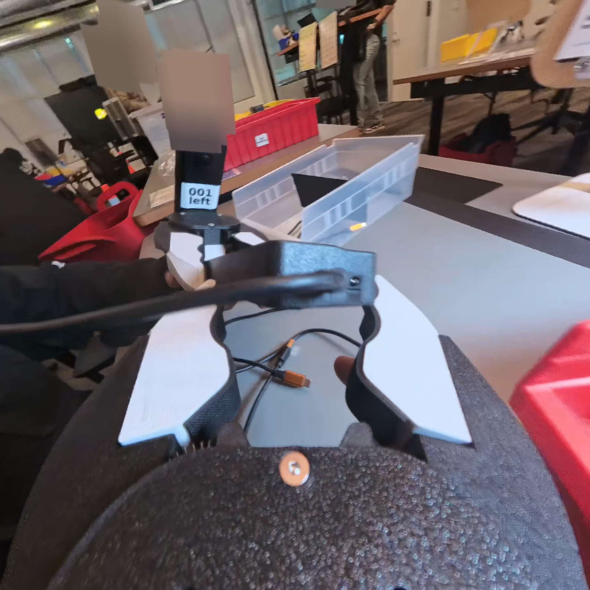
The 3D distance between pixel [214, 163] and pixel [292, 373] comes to 225 millimetres.
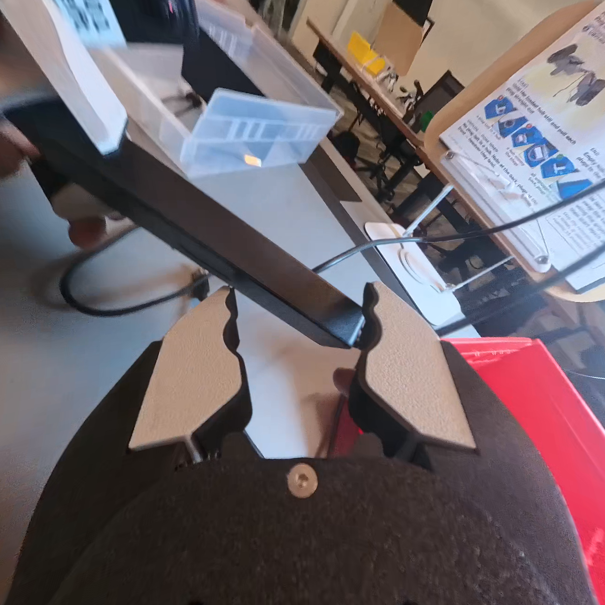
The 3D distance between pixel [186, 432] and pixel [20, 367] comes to 153 millimetres.
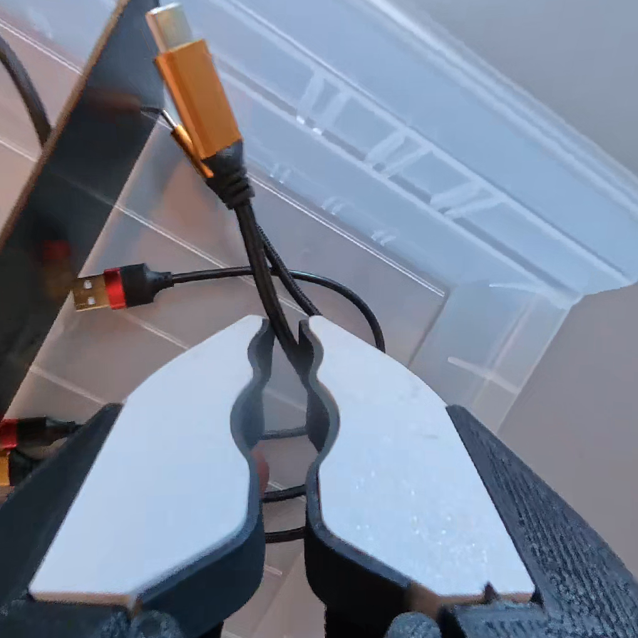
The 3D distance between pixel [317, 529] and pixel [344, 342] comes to 51 millimetres.
